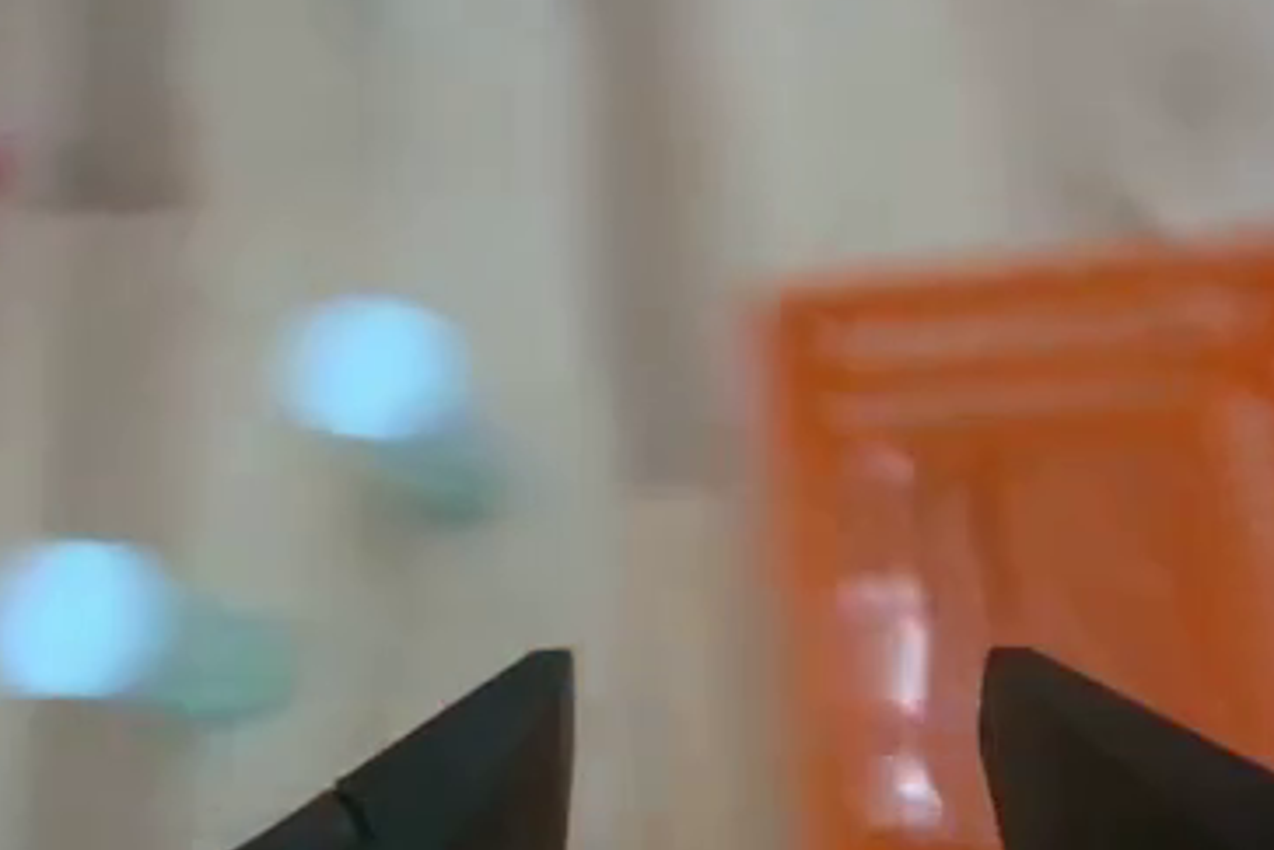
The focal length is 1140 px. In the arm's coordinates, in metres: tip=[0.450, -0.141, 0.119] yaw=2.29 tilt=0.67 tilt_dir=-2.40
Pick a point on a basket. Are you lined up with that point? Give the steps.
Basket: at (1160, 631)
Spot straight below the gripper: (735, 780)
Gap right in the image ≈ 0.087 m
Gap up in the image ≈ 0.029 m
Image right, in the arm's axes = (cos(yaw), sin(yaw)) = (cos(2.29), sin(2.29)) = (-0.659, 0.752)
Image up, in the arm's axes = (-sin(yaw), cos(yaw)) = (-0.752, -0.659)
Move = gap right × image right + gap up × image up = 0.087 × (-0.659, 0.752) + 0.029 × (-0.752, -0.659) = (-0.079, 0.046) m
New position = tip + move = (0.450, -0.141) + (-0.079, 0.046) = (0.371, -0.095) m
Length of the move = √((-0.079)² + 0.046²) = 0.091 m
Lined up (within 0.02 m)? 0.091 ≥ 0.02, so no
